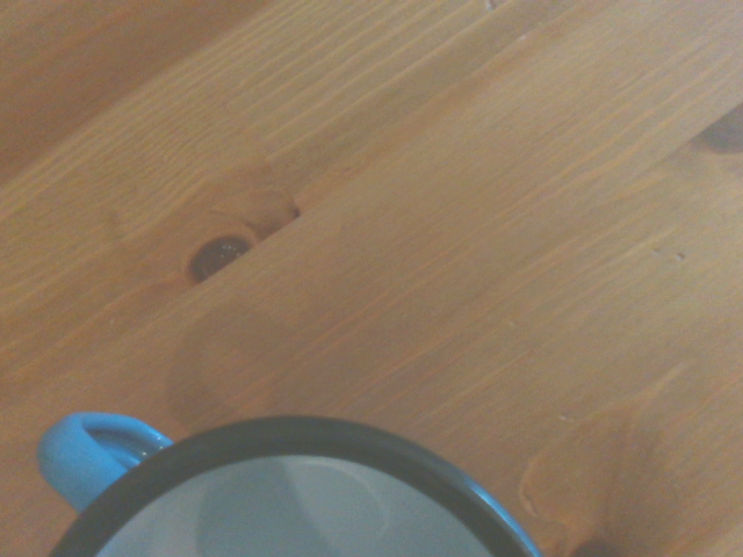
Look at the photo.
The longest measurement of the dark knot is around 16 millimeters.
